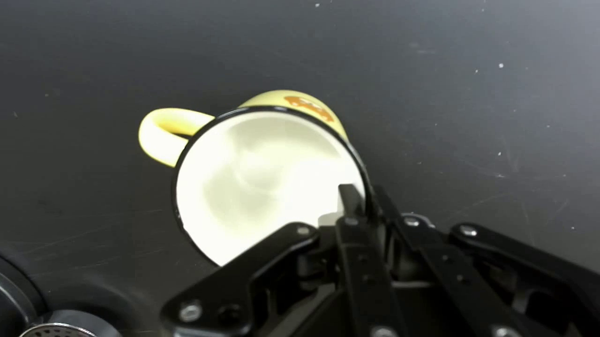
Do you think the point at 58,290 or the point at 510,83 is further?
the point at 58,290

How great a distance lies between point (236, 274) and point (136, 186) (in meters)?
0.196

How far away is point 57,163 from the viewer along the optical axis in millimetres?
257

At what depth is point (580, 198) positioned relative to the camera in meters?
0.240

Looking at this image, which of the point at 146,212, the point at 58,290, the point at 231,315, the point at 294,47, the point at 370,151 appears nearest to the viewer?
the point at 231,315

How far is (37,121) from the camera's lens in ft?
0.810

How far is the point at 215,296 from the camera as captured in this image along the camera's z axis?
8.8 cm

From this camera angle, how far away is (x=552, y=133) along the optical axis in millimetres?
227

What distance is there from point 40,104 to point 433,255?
0.274 metres

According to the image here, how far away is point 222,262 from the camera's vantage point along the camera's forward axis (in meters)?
0.165

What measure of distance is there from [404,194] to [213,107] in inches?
5.82

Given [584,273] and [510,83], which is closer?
[584,273]

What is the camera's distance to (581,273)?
0.099m

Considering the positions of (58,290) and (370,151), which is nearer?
(370,151)

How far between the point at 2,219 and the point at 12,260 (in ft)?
0.126

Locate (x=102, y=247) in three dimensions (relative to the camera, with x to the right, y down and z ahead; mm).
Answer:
(-162, 63, 280)

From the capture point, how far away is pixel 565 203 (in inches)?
9.51

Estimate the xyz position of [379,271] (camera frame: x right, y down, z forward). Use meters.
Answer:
(0.021, 0.027, 0.092)

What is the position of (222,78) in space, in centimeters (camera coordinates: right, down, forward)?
(-5.3, -6.1, 22.8)

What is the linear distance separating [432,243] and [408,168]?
13.9 centimetres

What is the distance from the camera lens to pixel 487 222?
0.251m

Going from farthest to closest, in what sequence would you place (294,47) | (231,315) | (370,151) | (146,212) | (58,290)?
(58,290)
(146,212)
(370,151)
(294,47)
(231,315)

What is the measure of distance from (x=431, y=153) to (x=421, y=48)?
2.75 inches
